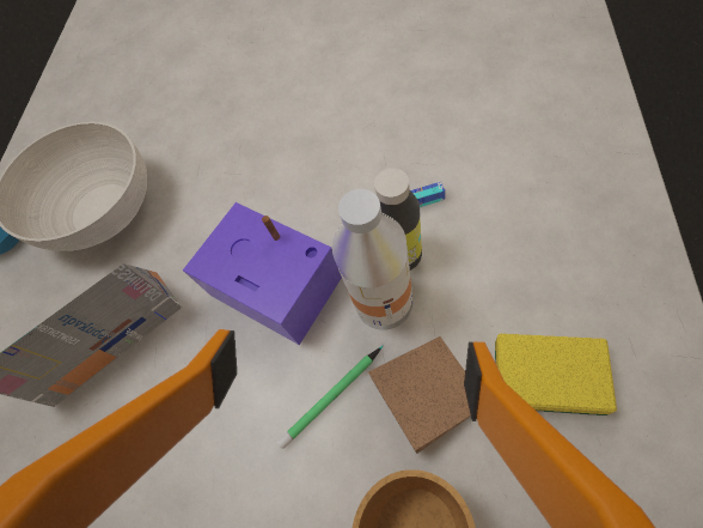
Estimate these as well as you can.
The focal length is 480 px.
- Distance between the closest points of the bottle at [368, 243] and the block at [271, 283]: 1 inch
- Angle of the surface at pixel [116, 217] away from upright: 7°
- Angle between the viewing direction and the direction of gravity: 27°
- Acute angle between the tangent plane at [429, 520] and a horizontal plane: 0°
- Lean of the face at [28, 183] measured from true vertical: 18°
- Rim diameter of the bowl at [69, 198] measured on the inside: 6 inches
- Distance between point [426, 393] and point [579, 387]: 5 inches
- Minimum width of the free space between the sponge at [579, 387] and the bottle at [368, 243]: 4 inches
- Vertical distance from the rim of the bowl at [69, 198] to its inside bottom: 3 inches
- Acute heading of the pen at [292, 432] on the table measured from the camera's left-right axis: 42°
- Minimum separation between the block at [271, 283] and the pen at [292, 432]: 2 inches
